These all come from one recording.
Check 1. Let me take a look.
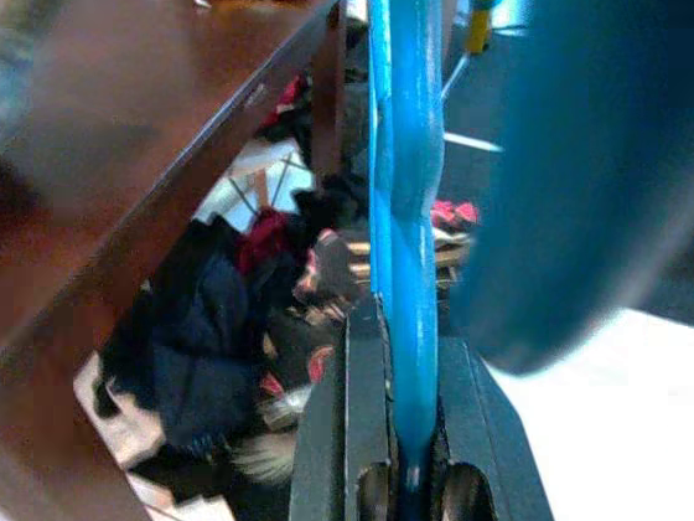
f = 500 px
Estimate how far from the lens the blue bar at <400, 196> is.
7.1 cm
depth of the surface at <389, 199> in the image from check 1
7.2 cm
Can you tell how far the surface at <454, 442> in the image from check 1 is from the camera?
7.0 cm
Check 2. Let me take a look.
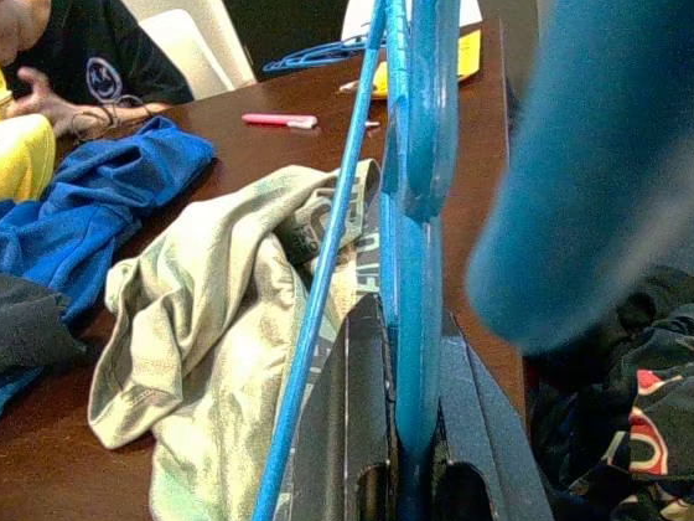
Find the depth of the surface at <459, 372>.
8.1 cm
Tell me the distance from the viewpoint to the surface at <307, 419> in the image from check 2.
7.8 cm
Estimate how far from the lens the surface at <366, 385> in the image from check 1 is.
7.7 cm
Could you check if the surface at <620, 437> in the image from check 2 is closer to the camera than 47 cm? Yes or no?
Yes
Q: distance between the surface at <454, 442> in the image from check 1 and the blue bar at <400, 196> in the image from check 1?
3.4 cm
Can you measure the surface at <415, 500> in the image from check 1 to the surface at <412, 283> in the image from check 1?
3.2 cm
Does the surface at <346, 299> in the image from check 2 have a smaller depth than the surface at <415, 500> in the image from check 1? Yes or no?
No
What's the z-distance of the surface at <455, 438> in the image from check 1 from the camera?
7.0 cm
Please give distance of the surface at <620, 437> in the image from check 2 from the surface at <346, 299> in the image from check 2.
19.7 cm
